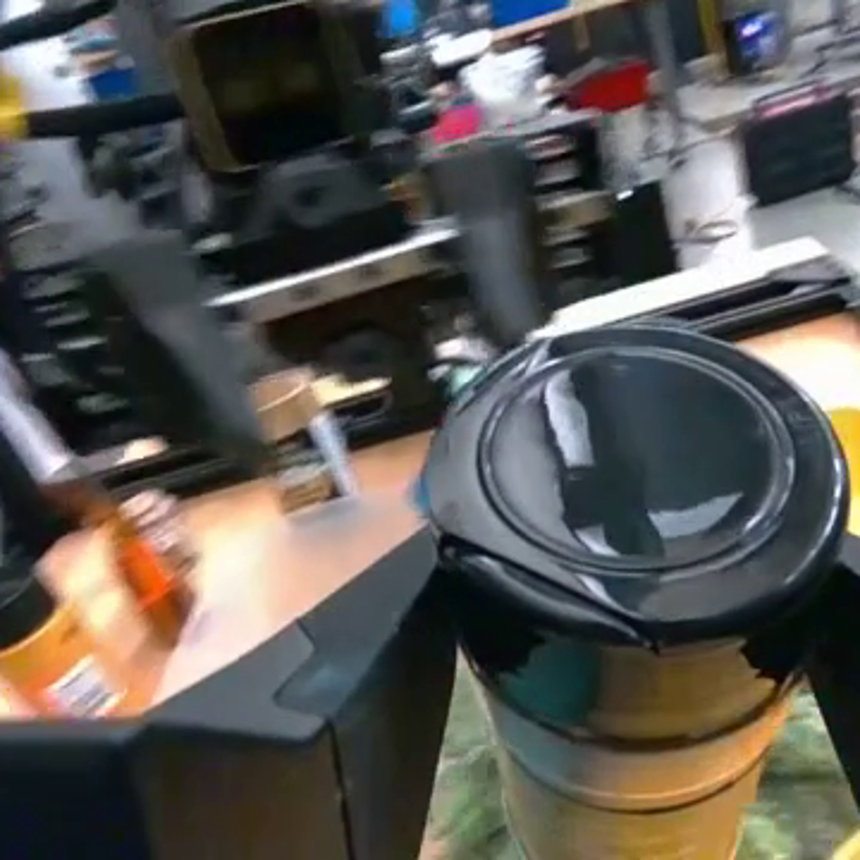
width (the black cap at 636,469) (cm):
4.2
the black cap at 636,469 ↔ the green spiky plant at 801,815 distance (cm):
16.9
